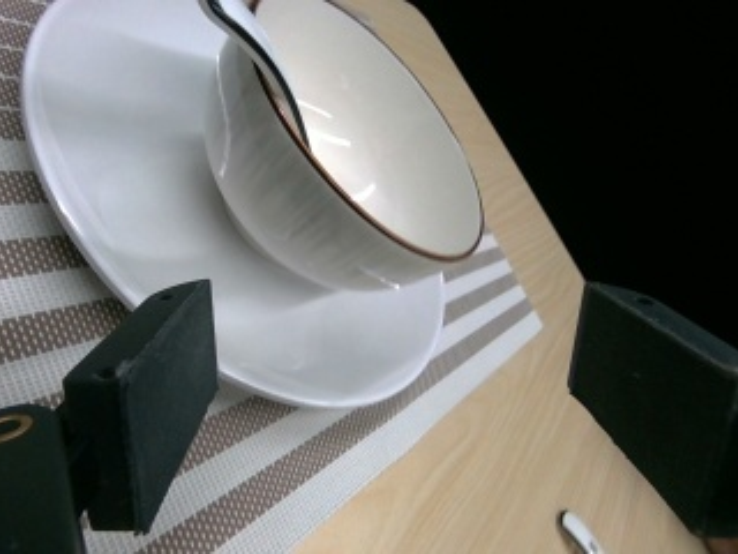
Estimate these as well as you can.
**Question:** Find the depth of the point at 275,421. In cm, please. Answer in JSON.
**Answer:** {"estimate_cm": 17.3}

**Question:** Determine the distance from the point at 229,243 to the point at 137,123. In cm, please. Answer in JSON.
**Answer:** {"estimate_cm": 5.6}

**Question:** Depth reading at the point at 430,375, in cm? Answer in JSON.
**Answer:** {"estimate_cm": 25.3}

